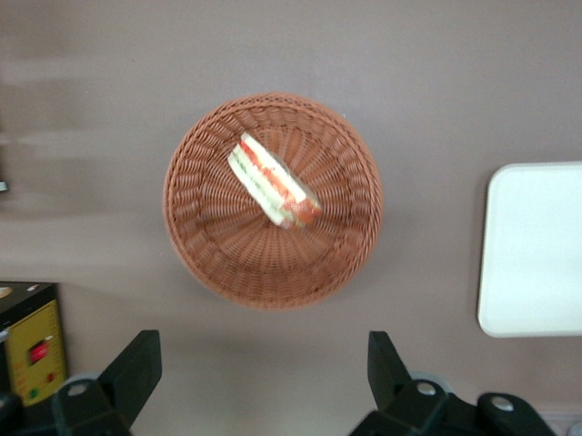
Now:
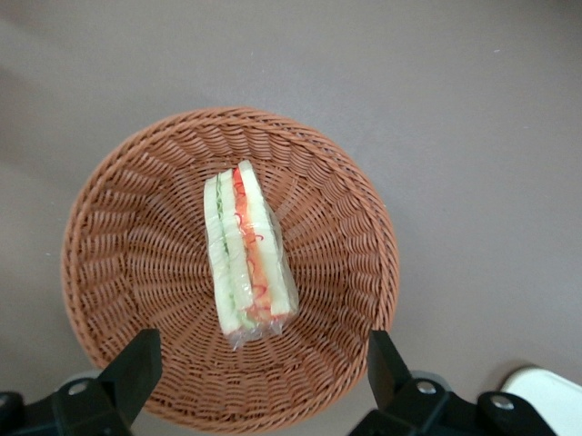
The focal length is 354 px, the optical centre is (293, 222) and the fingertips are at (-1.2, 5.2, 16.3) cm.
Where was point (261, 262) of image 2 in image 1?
[279, 180]
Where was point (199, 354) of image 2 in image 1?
[257, 265]
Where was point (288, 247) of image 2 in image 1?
[297, 172]
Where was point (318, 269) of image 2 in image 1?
[323, 176]
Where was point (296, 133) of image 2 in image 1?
[263, 100]
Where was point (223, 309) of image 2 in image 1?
[270, 212]
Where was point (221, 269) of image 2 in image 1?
[260, 195]
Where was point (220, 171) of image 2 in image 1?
[232, 148]
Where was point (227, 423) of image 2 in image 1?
[284, 302]
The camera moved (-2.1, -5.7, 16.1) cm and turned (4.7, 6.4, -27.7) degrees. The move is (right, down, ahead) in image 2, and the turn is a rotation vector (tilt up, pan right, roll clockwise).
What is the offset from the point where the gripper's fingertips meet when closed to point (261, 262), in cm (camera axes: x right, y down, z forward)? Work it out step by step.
Match in image 1: (279, 180)
Lens distortion: small
Without the rotation = (279, 180) rotated by (-4.7, -6.4, 27.7) degrees = (255, 197)
Shift in y = 197 - 262 = -65 px
Pixels from centre = 197 - 222 = -25 px
Depth = (focal length * move down - pixels from centre * move ahead) / shift = (354 * (-5.7) - (-25) * 16.1) / (-65) = (-2017.8 - (-402.5)) / (-65) = -1615.3 / (-65) = 24.9 cm
Right of the camera = (x - centre x) * depth / focal length = (261 - 293) * 24.9 / 354 = -2.3 cm
Down from the camera = (y - centre y) * depth / focal length = (262 - 222) * 24.9 / 354 = 2.8 cm
From the fingertips = (right, down, depth) - fingertips = (-2.3, 2.8, 24.9) - (-1.2, 5.2, 16.3) = (-1.1, -2.4, 8.6) cm
If I closed now, would that point be between the fingertips? no
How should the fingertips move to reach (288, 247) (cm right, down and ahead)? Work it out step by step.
Match in image 1: (297, 172)
Lens distortion: small
Without the rotation = (297, 172) rotated by (-4.7, -6.4, 27.7) degrees = (275, 198)
Shift in y = 198 - 247 = -49 px
Pixels from centre = 198 - 222 = -24 px
Depth = (focal length * move down - pixels from centre * move ahead) / shift = (354 * (-5.7) - (-24) * 16.1) / (-49) = (-2017.8 - (-386.4)) / (-49) = -1631.4 / (-49) = 33.3 cm
Right of the camera = (x - centre x) * depth / focal length = (288 - 293) * 33.3 / 354 = -0.5 cm
Down from the camera = (y - centre y) * depth / focal length = (247 - 222) * 33.3 / 354 = 2.4 cm
From the fingertips = (right, down, depth) - fingertips = (-0.5, 2.4, 33.3) - (-1.2, 5.2, 16.3) = (0.7, -2.8, 17.0) cm
If I closed now, would that point be between the fingertips? no
